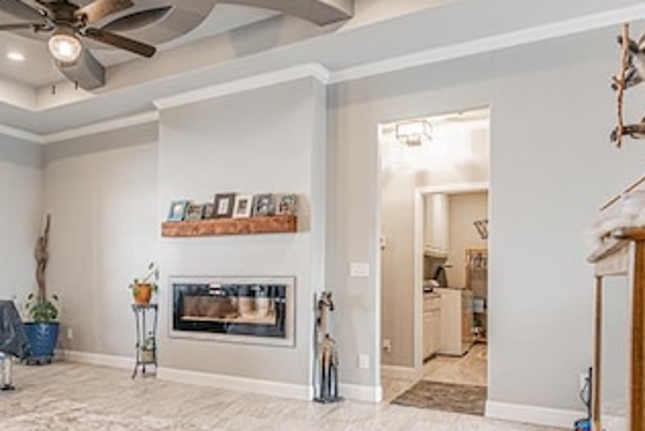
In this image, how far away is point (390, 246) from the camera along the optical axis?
639 centimetres

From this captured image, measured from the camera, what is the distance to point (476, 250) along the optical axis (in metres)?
9.18

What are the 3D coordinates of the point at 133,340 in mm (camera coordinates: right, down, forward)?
(-2278, 1497, 5926)

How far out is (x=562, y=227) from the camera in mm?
4274

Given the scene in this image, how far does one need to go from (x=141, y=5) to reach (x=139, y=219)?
9.45 feet

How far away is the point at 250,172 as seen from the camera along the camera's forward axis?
515cm

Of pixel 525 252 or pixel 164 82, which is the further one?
pixel 164 82

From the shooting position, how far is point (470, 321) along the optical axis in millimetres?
8647

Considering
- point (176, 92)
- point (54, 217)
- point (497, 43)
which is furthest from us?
point (54, 217)

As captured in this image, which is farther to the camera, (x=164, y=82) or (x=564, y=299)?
(x=164, y=82)

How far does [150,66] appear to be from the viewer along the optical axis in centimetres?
516

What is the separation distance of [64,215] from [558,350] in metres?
5.77

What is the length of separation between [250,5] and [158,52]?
1507 millimetres

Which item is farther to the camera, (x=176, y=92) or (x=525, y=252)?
(x=176, y=92)

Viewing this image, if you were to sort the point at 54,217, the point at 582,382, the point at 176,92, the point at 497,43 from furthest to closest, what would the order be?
1. the point at 54,217
2. the point at 176,92
3. the point at 497,43
4. the point at 582,382

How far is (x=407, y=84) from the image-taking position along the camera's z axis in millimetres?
4926

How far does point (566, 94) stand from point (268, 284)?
111 inches

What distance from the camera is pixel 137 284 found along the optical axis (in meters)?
5.53

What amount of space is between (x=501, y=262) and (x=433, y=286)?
3315 mm

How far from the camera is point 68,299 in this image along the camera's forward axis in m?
6.39

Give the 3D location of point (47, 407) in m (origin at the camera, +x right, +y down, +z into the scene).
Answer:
(-2.27, 1.58, 3.91)

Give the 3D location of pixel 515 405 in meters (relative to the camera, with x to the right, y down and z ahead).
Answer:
(1.46, 1.50, 4.20)

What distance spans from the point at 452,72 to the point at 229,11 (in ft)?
6.27
